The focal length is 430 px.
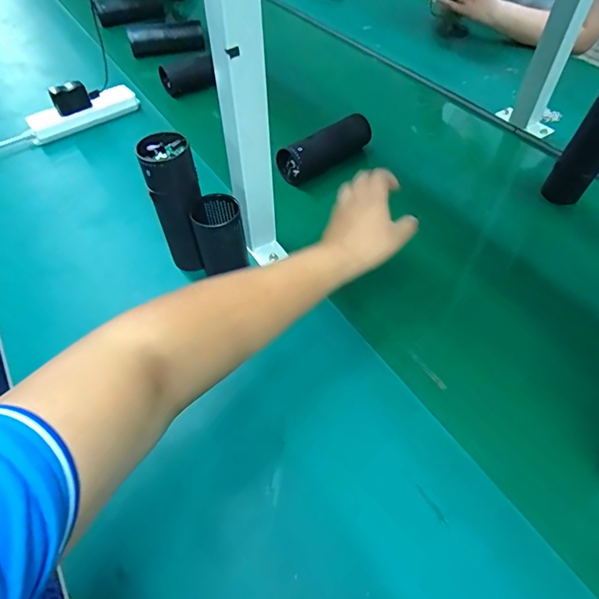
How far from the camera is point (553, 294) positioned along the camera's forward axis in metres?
0.743

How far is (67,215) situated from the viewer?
626 millimetres

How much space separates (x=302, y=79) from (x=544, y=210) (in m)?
0.873

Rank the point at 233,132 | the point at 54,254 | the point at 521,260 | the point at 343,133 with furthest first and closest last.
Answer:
the point at 521,260 → the point at 343,133 → the point at 54,254 → the point at 233,132

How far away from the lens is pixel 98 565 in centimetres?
34.6

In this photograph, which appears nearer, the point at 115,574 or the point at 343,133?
the point at 115,574

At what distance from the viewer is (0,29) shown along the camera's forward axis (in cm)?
106.2

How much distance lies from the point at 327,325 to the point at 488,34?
0.984 metres

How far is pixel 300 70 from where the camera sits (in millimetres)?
1325

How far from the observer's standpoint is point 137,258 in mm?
591

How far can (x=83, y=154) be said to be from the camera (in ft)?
2.393

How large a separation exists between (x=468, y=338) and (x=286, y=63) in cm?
97.7

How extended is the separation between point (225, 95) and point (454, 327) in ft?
2.242

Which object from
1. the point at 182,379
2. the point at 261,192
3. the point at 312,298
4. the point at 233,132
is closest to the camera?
the point at 182,379

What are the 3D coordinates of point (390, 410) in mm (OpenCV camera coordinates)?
(99, 122, 477)

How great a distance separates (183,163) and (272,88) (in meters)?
1.004

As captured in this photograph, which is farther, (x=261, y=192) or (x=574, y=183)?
(x=574, y=183)

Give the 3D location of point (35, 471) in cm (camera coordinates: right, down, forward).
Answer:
(-12.5, 8.2, 20.7)

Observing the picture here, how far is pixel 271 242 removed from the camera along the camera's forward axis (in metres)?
0.574

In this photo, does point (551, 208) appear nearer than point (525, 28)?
Yes

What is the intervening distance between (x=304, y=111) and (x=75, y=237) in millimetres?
934

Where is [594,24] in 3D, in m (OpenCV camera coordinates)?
(0.589, -0.549, 0.868)

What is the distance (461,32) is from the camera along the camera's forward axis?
1019 mm
